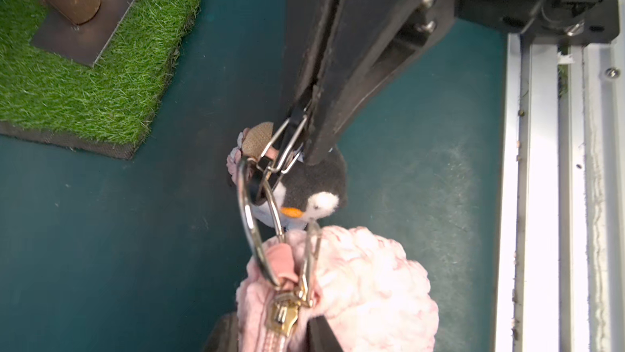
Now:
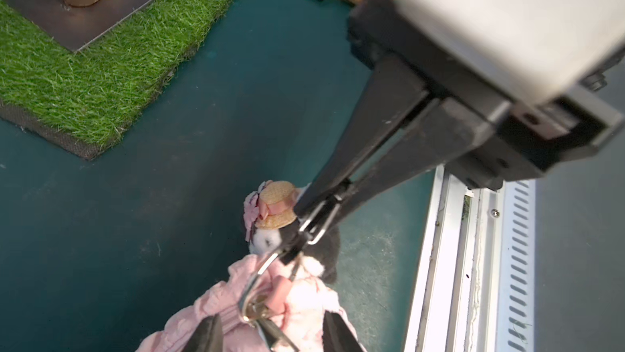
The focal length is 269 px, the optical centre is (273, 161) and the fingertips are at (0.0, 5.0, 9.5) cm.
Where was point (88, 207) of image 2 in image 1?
[138, 201]
